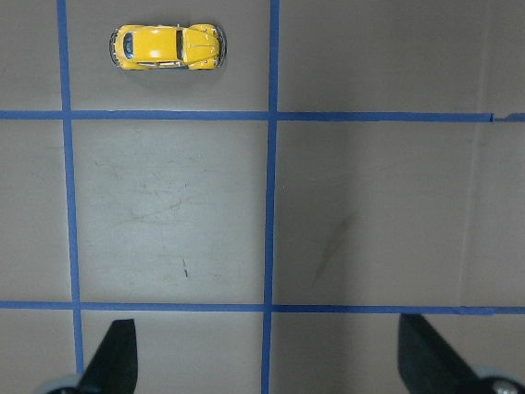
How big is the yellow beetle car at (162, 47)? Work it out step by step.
Real span ~ 12.9 cm
Edge pixels: (109, 48), (225, 46)
Span in the image = sqrt((225 - 109)**2 + (48 - 46)**2) = 116 px
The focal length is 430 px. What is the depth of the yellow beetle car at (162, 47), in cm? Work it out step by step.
Depth = focal length * real span / span in the image = 430 * 12.9 / 116 = 47.8 cm
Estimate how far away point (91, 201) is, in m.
0.520
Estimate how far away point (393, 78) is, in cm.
49.1
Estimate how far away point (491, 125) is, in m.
0.499
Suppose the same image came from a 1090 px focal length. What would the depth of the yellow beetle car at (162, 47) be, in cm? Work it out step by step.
Depth = focal length * real span / span in the image = 1090 * 12.9 / 116 = 121.2 cm
